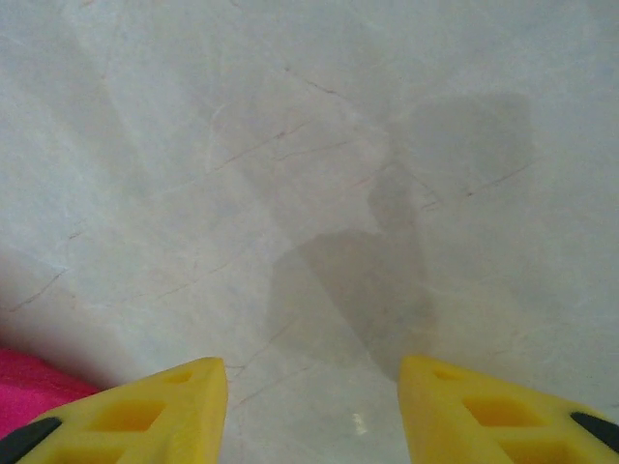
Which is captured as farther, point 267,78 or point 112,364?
point 112,364

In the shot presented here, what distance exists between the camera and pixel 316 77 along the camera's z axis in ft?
0.282

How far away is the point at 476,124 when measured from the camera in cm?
7.7

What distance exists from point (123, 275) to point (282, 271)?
0.054 m

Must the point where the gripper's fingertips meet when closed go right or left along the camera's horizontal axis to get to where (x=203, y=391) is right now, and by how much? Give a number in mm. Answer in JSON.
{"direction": "left", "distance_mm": 22}

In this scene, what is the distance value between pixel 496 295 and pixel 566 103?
40mm

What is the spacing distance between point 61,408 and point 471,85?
99 mm

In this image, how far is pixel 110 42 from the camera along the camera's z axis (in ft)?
0.336

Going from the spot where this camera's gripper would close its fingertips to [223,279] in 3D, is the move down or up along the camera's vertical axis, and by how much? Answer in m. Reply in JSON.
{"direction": "up", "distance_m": 0.022}

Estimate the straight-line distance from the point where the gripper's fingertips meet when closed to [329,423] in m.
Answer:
0.020

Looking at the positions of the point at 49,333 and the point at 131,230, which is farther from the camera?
the point at 49,333

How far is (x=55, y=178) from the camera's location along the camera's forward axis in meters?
0.119

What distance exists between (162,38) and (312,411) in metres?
0.107

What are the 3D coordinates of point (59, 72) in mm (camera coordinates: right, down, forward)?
(-72, -47, 110)

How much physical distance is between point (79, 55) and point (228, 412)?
11.2cm

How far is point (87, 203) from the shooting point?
0.381 feet

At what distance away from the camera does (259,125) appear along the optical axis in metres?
0.093

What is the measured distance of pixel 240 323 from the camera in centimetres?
10.6

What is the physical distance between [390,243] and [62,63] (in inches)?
4.17

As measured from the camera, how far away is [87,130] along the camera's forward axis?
0.363 ft

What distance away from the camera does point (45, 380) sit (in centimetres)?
12.9

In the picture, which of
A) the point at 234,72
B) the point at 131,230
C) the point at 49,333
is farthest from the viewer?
the point at 49,333

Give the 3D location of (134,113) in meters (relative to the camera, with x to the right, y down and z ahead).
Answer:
(-0.047, -0.033, 0.104)

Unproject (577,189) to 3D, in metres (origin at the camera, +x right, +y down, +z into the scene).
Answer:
(0.053, -0.009, 0.074)

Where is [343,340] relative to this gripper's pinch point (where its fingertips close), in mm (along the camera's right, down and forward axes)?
(8, -8, 4)

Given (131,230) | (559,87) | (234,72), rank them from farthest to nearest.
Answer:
(131,230)
(234,72)
(559,87)
